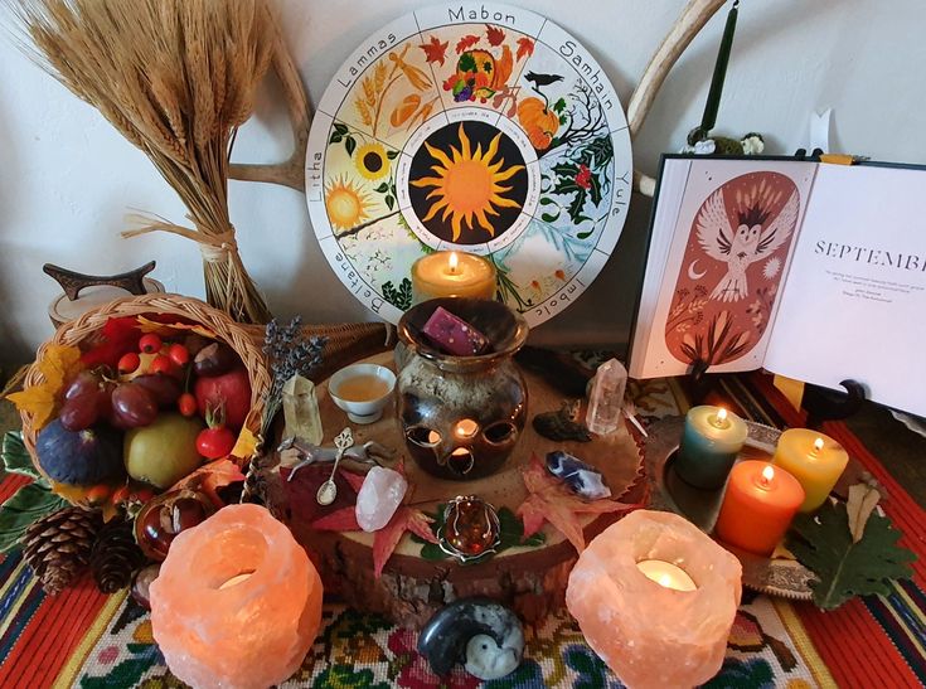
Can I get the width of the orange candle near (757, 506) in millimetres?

Approximately 51mm.

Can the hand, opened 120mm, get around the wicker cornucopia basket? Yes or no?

no

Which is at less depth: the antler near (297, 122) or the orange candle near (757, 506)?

The orange candle is nearer.

